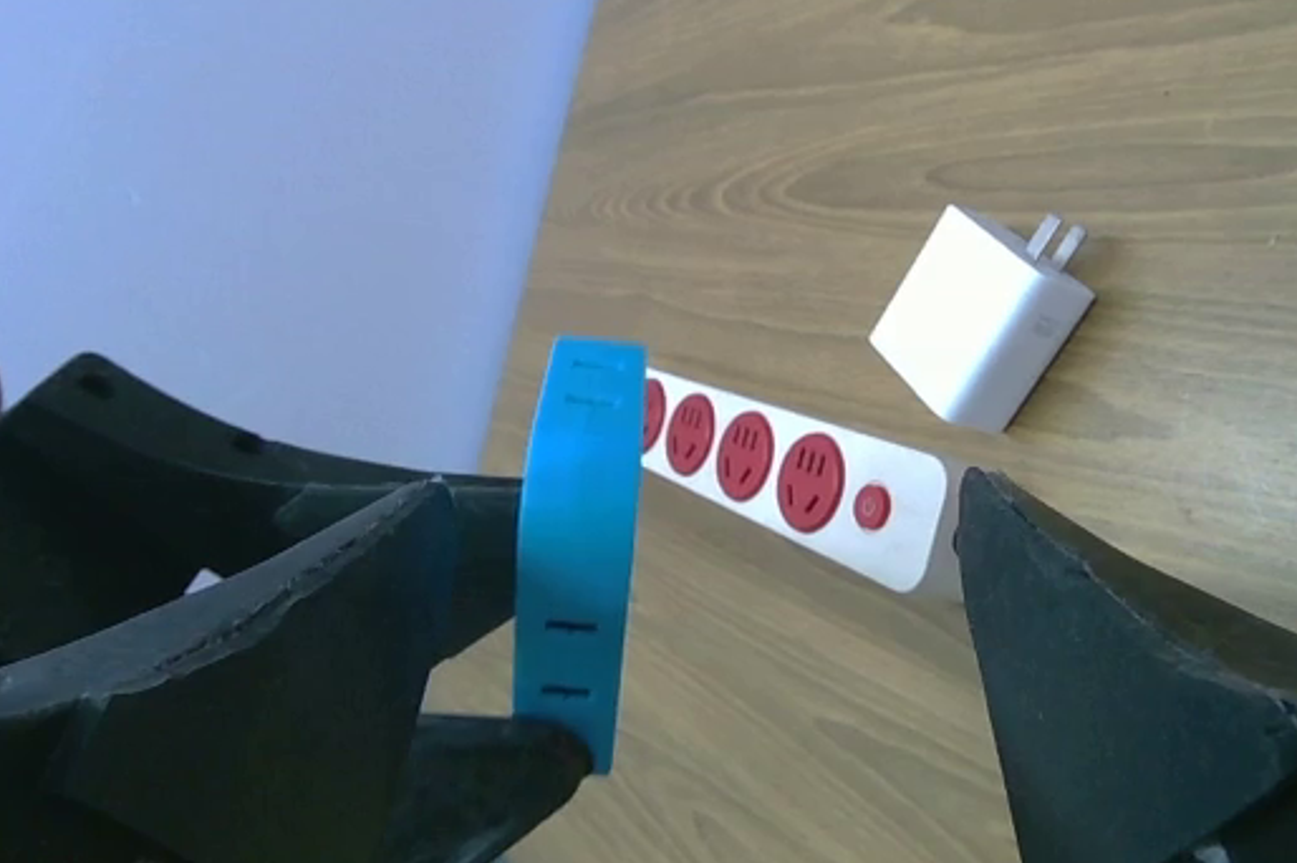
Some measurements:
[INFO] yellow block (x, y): Not found.
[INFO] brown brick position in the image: Not found.
[INFO] white charger block pixel: (987, 316)
